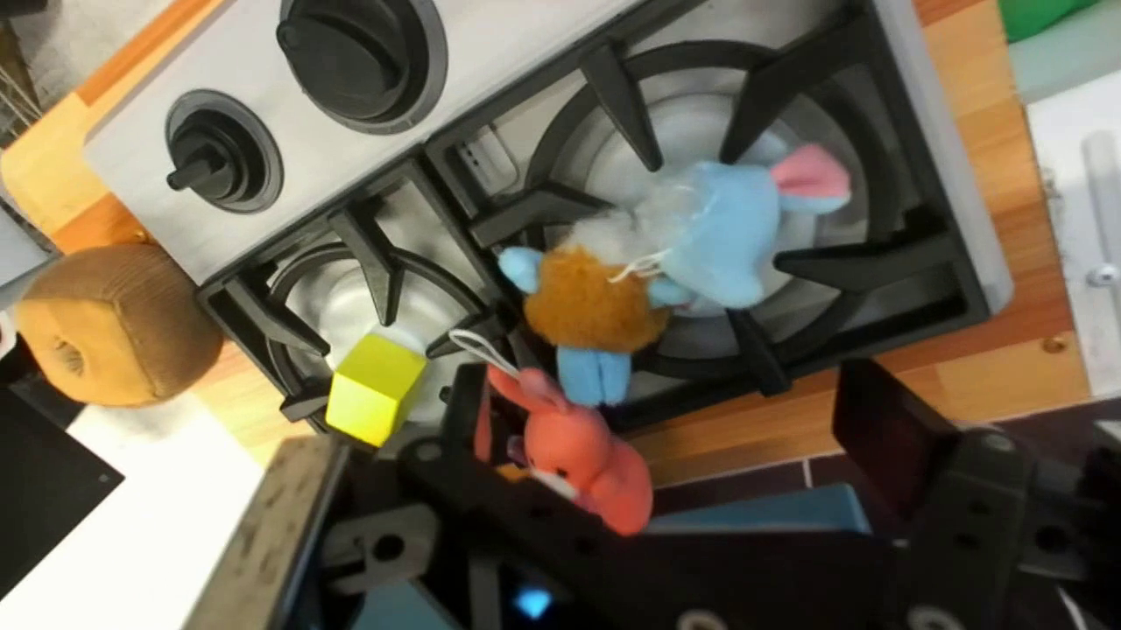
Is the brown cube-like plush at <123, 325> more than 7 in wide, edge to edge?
no
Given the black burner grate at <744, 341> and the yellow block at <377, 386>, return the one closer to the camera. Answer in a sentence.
In the depth comparison of the black burner grate at <744, 341> and the yellow block at <377, 386>, the closer one is the black burner grate.
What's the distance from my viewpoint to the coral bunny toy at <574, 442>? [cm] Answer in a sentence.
The coral bunny toy at <574, 442> is at a depth of 22.9 cm.
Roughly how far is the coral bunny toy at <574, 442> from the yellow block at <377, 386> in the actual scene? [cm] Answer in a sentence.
Between the coral bunny toy at <574, 442> and the yellow block at <377, 386>, the distance is 7.9 cm.
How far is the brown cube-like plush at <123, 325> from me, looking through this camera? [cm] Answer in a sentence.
From the lens, the brown cube-like plush at <123, 325> is about 26.2 cm away.
